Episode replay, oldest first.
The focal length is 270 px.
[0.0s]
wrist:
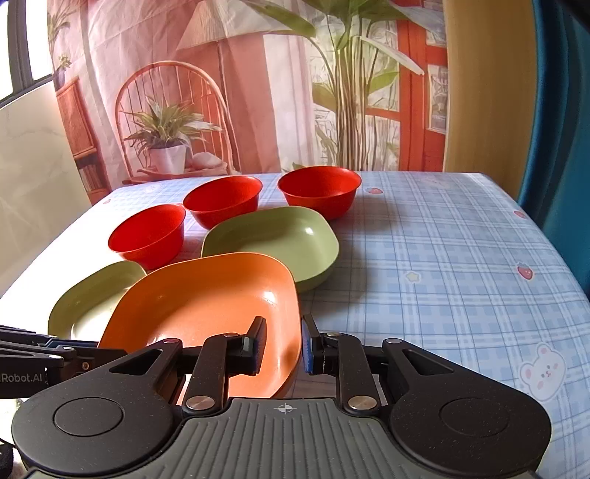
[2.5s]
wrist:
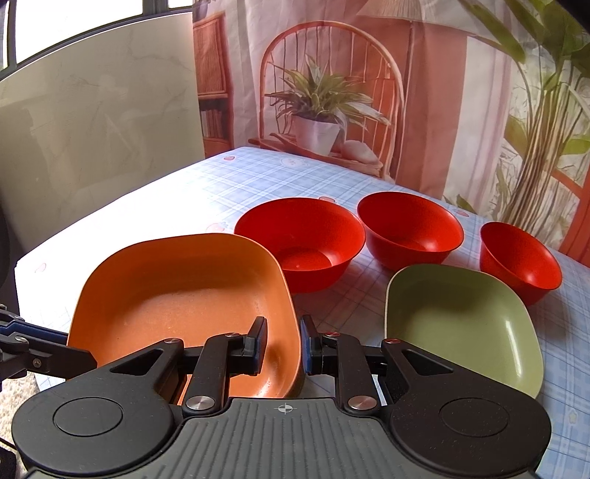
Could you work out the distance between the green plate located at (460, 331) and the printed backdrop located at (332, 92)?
55.4 centimeters

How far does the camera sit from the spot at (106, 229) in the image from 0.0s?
48.9 centimeters

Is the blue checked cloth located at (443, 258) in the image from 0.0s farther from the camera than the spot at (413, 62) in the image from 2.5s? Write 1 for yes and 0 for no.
0

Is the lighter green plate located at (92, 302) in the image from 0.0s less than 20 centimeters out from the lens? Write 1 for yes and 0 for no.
0

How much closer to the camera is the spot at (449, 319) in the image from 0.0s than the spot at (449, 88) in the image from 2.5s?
14.5 centimeters

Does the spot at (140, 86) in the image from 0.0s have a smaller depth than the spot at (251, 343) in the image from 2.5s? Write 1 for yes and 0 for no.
0

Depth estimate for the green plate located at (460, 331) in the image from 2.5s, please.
20.4 centimeters

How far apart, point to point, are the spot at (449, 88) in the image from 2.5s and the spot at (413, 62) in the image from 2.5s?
8.3 centimeters

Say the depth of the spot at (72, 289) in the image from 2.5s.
26.7 centimeters

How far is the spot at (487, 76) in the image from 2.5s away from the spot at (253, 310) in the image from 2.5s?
52.5 centimeters

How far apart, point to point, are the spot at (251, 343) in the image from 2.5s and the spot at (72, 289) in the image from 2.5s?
29.6 centimeters

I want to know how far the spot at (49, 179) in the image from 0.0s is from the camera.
86.8 centimeters

